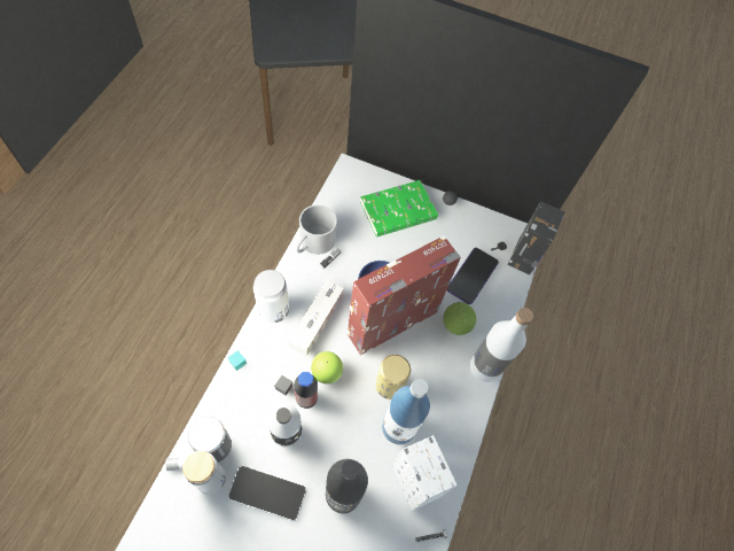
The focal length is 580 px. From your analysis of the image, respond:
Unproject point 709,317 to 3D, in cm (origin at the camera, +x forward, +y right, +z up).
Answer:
(231.8, 135.9, -16.6)

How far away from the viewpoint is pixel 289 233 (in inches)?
92.63

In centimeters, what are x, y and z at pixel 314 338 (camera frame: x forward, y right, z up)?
(135.4, -12.1, -14.5)

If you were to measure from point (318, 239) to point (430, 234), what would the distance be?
313 mm

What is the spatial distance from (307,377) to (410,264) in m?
0.311

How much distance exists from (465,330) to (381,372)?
0.253 metres

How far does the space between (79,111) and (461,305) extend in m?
2.023

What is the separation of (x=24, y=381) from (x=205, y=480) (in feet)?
4.125

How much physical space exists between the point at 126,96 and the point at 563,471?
2371 mm

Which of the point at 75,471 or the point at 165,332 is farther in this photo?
the point at 165,332

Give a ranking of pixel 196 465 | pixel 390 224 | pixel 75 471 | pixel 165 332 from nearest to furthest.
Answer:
pixel 196 465
pixel 390 224
pixel 75 471
pixel 165 332

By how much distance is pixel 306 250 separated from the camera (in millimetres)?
1496

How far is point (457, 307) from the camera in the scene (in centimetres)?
137.7

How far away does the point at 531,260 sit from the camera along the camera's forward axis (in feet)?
4.785

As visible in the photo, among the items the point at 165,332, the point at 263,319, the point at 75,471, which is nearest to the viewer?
the point at 263,319

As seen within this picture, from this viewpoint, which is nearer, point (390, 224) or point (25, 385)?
point (390, 224)

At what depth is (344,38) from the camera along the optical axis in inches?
88.35

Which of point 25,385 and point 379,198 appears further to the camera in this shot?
point 25,385

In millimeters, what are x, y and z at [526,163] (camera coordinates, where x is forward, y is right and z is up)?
(1503, 412, 288)

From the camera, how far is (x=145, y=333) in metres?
2.110

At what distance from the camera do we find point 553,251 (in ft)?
7.897

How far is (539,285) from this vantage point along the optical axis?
2.328m

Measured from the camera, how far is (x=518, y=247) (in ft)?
4.731
